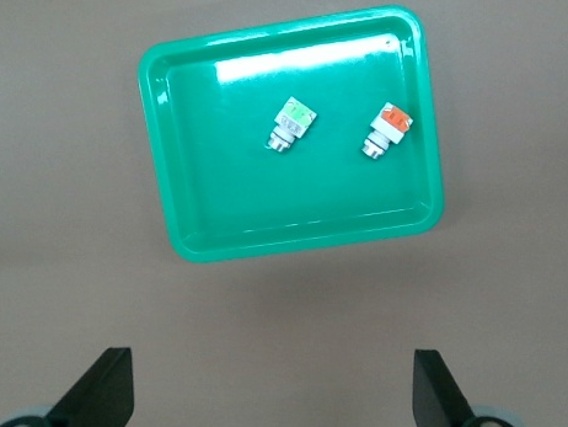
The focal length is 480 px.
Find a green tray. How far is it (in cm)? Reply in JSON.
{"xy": [240, 198], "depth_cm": 60.3}
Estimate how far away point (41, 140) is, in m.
0.605
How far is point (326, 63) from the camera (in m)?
0.572
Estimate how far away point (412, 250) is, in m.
0.602
